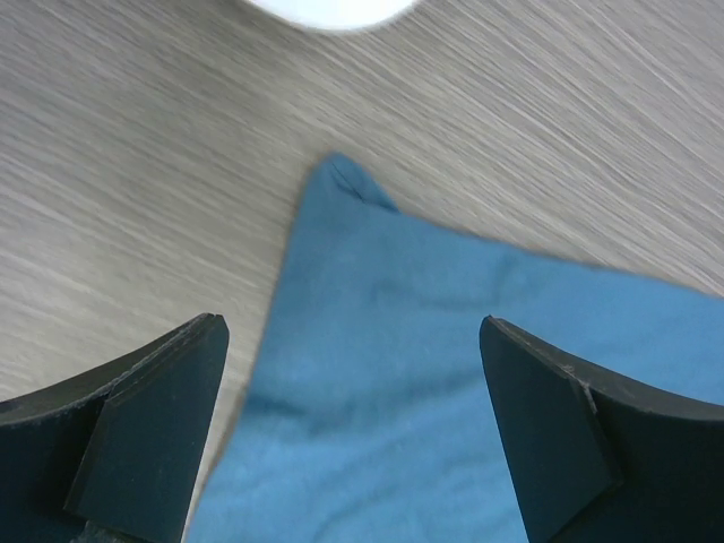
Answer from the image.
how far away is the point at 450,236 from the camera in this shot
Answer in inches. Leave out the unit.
9.7
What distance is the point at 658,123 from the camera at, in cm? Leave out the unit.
27.2
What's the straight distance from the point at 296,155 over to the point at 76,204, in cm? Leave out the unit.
10.4
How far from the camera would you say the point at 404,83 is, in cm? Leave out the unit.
23.1
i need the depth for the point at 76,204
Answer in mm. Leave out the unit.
202
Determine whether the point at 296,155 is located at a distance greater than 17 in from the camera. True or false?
false
